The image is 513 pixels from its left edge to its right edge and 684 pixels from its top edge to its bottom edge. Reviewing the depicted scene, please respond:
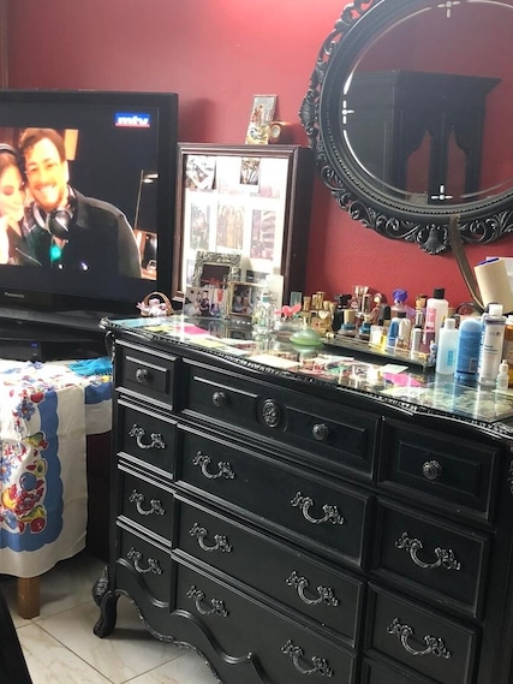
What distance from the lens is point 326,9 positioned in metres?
2.34

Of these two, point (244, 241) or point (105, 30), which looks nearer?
point (244, 241)

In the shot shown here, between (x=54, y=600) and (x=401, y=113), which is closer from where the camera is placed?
(x=401, y=113)

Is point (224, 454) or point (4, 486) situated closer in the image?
point (224, 454)

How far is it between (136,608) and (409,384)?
4.45ft

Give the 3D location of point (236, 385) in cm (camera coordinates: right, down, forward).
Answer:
(-5, 11, 200)

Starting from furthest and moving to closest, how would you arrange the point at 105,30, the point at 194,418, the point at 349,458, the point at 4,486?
the point at 105,30, the point at 4,486, the point at 194,418, the point at 349,458

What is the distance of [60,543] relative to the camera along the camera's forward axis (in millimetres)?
2665

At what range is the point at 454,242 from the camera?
6.48ft

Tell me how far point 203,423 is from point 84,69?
1.71 meters

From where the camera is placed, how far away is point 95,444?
3.16 metres

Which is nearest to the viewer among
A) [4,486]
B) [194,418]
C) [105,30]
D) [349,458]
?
[349,458]

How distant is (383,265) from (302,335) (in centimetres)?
32

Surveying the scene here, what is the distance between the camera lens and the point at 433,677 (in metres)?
1.68

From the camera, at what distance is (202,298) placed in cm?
247

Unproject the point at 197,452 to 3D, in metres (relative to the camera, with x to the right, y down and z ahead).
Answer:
(-0.15, 0.29, 2.14)

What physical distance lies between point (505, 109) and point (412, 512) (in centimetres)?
97

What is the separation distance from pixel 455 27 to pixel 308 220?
65 cm

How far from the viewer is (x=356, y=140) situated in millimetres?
2244

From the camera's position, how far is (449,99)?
2.06 m

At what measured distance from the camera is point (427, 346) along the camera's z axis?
195cm

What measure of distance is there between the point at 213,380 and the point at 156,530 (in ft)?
1.73

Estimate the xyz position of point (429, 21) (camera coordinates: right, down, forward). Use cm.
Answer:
(42, -79, 208)
